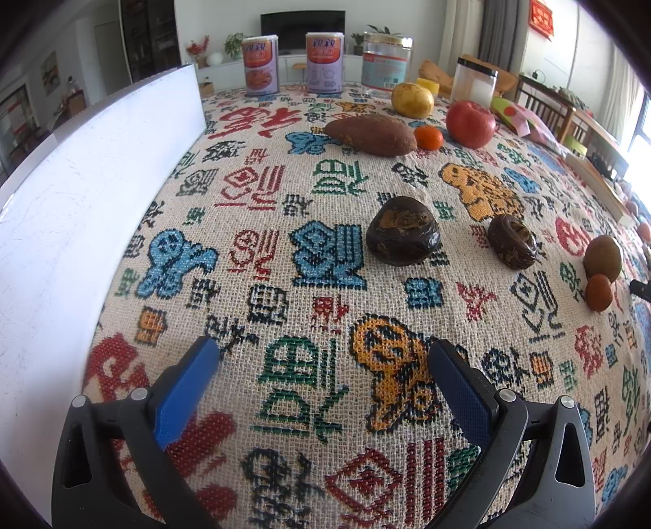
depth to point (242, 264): 5.6 inches
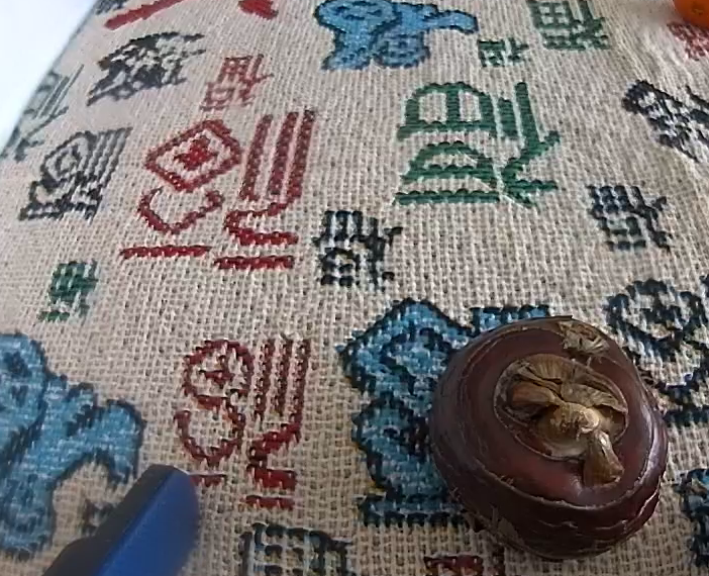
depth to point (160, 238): 6.3 inches
